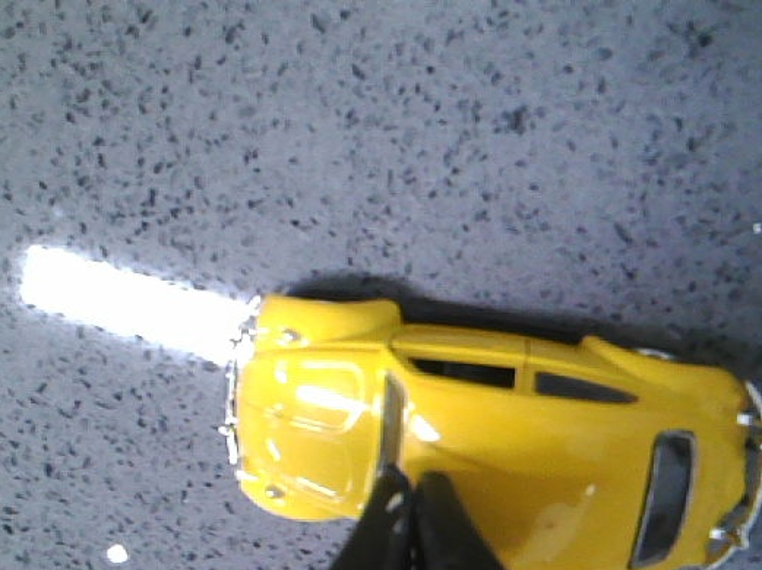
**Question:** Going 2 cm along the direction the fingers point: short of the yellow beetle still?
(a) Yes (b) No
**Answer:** b

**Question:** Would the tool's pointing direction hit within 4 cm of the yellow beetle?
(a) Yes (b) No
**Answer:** a

